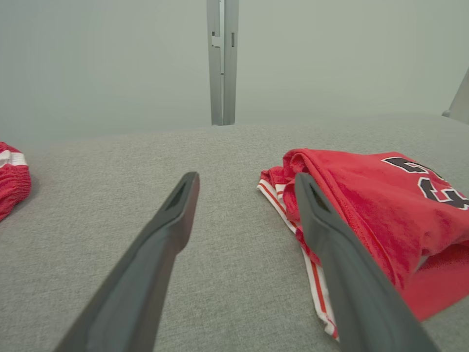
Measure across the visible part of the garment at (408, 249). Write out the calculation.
Real size ≈ 15.3 cm
Edge pixels: (363, 155), (438, 312)
Apparent size = sqrt((438 - 363)^2 + (312 - 155)^2) = 174 px
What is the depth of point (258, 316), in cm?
17.0
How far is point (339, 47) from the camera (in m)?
0.721
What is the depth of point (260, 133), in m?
0.412
